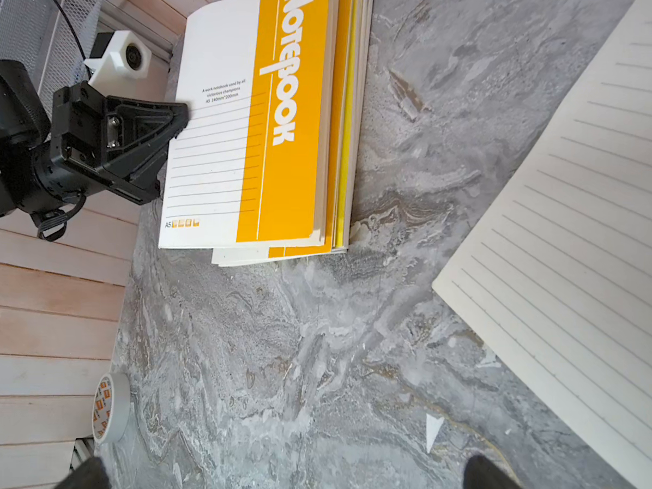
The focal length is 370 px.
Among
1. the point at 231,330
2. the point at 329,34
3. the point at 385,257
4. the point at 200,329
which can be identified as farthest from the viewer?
the point at 200,329

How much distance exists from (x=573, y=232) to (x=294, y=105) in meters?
0.18

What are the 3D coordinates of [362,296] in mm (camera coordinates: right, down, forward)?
(24, 35, 259)

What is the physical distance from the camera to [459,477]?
190 mm

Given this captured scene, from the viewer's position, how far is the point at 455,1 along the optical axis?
0.27m

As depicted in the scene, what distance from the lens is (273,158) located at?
0.870ft

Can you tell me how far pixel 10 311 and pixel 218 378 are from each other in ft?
1.42

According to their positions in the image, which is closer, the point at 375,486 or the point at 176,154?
the point at 375,486

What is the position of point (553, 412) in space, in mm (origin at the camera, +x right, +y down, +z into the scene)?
(102, 72, 173)

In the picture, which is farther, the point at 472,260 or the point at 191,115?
the point at 191,115

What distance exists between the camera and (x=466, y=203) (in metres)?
0.23

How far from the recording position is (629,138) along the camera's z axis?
0.18m

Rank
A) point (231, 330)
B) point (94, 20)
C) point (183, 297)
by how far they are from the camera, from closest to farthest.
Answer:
point (231, 330) → point (183, 297) → point (94, 20)

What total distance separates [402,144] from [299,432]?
21.1 cm

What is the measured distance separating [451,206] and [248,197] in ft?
0.45

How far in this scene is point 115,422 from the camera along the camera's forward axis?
470 mm

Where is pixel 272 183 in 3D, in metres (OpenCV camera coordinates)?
(-0.040, -0.040, 0.261)

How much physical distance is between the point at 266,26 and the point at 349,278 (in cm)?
19.5

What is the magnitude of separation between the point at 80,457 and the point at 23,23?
650 millimetres

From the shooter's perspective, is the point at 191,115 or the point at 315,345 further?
the point at 191,115

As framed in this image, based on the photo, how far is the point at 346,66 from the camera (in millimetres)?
296

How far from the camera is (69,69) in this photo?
55.0cm

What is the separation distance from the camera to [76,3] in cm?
55.9
